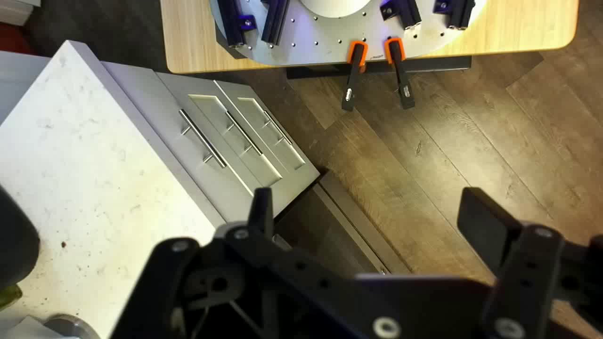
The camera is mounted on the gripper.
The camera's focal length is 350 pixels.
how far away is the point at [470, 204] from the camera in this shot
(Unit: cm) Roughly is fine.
Approximately 15 centimeters.
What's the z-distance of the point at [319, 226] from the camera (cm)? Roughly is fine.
Close to 102 centimeters.
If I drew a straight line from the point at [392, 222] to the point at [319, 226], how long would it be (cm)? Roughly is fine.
Approximately 55 centimeters.
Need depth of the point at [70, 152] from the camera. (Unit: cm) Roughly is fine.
65 centimeters from the camera.
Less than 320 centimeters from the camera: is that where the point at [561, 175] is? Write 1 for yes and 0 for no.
1
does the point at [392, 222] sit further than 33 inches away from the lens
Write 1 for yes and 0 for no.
1
